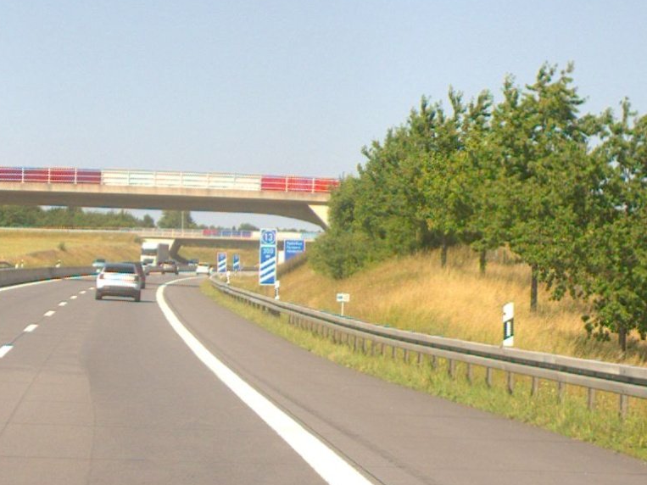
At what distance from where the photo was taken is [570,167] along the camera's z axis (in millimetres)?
77774

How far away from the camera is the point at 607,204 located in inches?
3037

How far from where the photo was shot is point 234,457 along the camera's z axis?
2307 centimetres

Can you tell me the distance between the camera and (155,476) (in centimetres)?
2058
